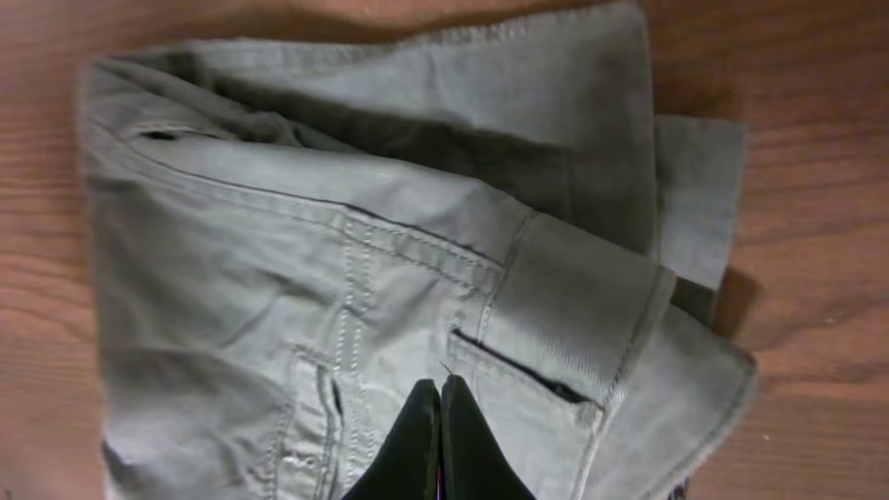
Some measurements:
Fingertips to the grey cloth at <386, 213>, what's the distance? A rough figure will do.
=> approx. 9 cm
